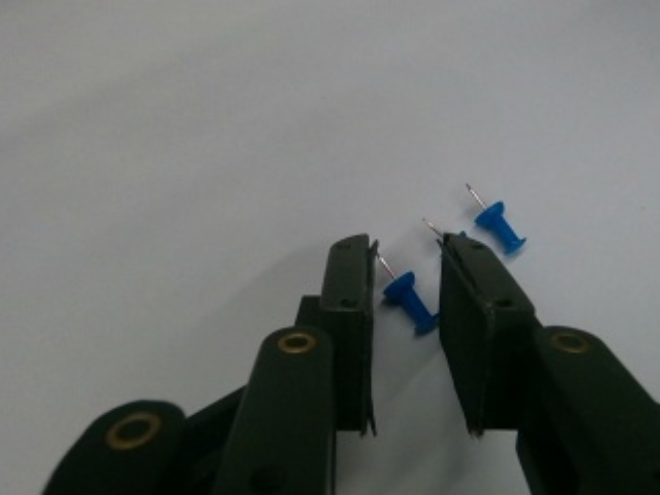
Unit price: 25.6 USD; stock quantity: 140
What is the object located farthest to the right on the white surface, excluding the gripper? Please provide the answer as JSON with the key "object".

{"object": "blue push pin"}

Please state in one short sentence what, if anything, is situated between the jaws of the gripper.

A blue push pin lies between the open jaws of the gripper.

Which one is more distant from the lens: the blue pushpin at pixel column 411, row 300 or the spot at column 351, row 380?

blue pushpin at pixel column 411, row 300

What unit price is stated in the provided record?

25.6 USD

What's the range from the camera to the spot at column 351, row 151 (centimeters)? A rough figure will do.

13

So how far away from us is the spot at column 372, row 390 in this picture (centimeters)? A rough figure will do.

10

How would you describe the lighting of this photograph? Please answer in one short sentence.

The lighting is rather dim and soft, giving the white surface a greyish appearance.

